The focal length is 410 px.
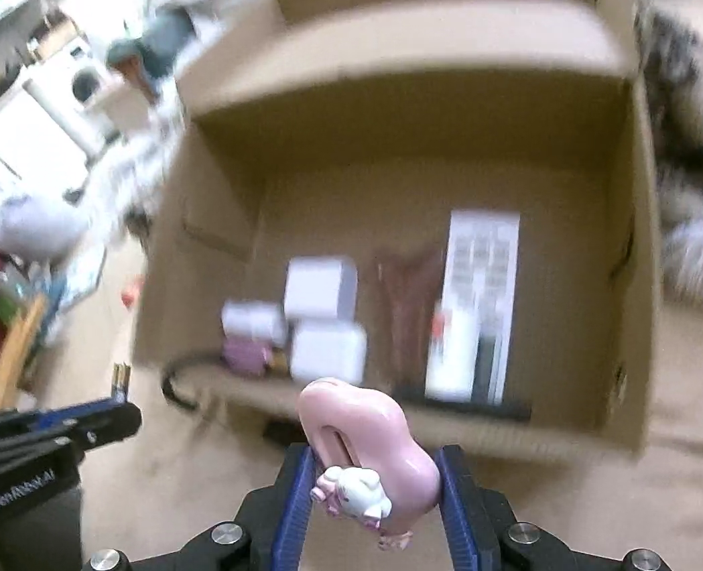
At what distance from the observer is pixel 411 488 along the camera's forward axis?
0.096 m

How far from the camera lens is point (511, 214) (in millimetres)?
257

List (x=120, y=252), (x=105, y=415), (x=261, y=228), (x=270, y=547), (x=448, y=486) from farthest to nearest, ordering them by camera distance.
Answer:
(x=120, y=252)
(x=261, y=228)
(x=105, y=415)
(x=448, y=486)
(x=270, y=547)

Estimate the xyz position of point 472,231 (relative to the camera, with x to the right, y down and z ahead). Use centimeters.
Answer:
(7.4, -3.5, 24.7)

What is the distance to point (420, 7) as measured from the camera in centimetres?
27.8

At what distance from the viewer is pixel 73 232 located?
1688mm

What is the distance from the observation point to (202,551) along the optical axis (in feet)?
0.211

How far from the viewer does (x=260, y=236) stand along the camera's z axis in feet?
1.107

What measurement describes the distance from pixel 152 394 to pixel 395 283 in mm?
230

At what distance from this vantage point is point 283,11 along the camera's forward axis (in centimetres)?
33.8

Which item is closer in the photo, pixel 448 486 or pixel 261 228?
pixel 448 486

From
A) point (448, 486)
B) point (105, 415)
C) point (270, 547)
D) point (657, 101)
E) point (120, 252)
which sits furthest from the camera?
point (120, 252)

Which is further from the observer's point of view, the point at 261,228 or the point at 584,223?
the point at 261,228

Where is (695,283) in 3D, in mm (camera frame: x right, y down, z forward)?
(225, -12, 203)

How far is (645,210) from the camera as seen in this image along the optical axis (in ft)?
0.486

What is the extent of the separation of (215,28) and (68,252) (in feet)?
5.440

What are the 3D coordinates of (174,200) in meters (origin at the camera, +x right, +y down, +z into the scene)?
(-0.118, -0.060, 0.257)

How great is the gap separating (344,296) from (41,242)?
1952mm

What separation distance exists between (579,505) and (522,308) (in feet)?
0.407

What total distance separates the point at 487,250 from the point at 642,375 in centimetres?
12.4

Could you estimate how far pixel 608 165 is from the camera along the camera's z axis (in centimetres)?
22.6

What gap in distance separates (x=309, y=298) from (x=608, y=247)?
199 millimetres

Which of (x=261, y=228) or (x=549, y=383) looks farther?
(x=261, y=228)
